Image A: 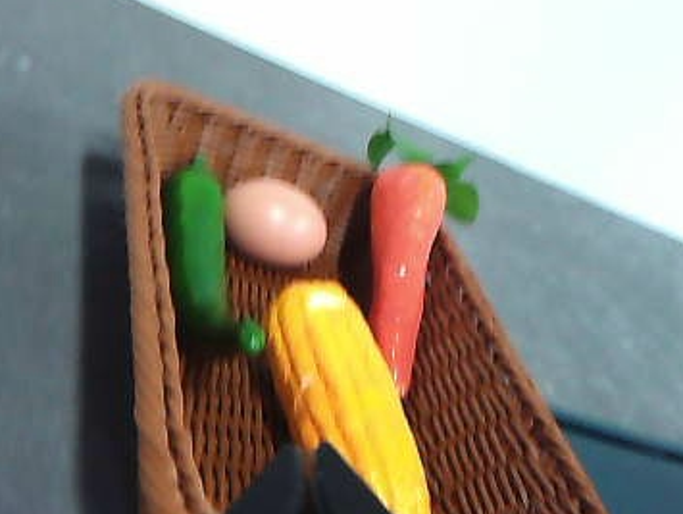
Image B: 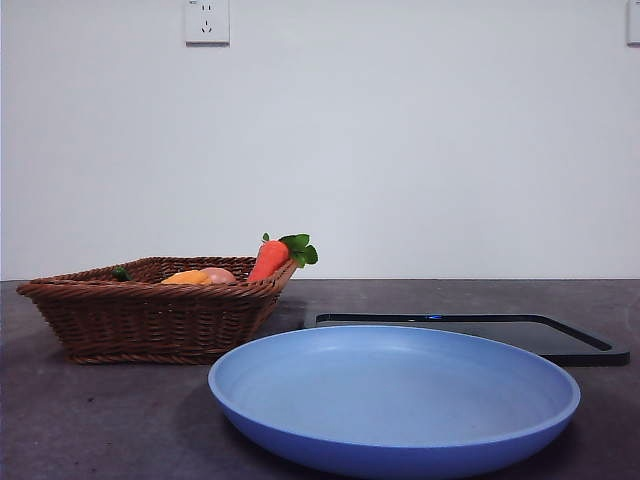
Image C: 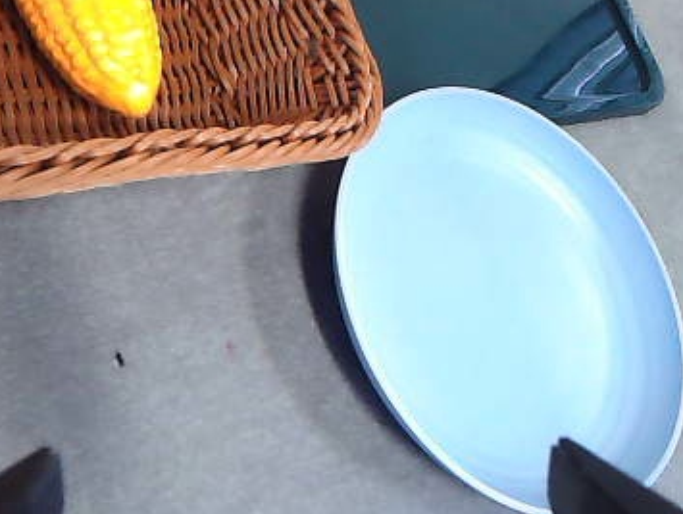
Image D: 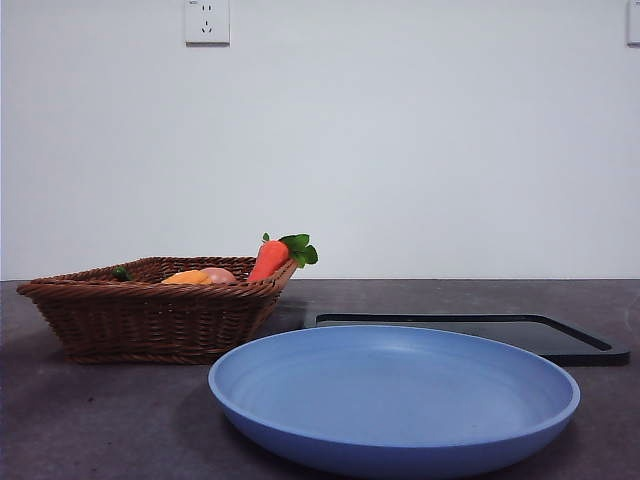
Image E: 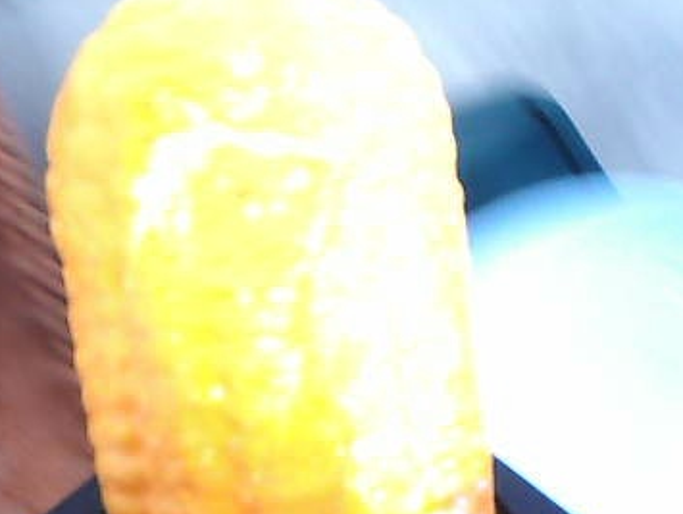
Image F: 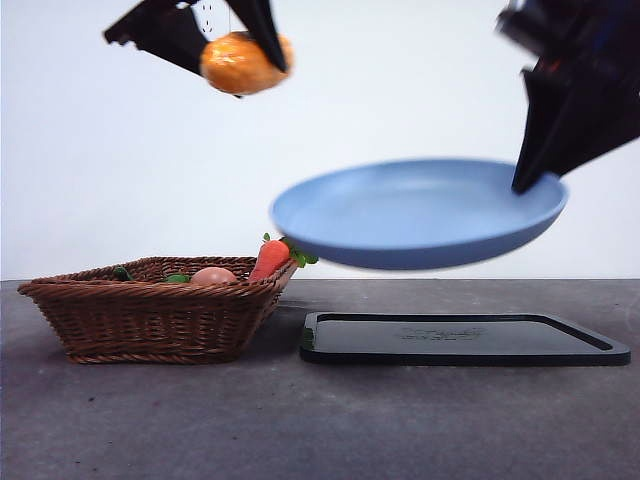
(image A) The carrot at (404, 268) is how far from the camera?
45.4 cm
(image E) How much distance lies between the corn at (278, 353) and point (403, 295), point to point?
1.4 cm
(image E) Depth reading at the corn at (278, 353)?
7.8 cm
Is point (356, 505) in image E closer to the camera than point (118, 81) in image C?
Yes
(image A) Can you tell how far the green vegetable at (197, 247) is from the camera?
38.6 cm
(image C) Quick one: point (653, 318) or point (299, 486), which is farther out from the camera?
Point (653, 318)
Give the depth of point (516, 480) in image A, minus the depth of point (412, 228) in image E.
28.5 cm
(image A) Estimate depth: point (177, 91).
45.7 cm
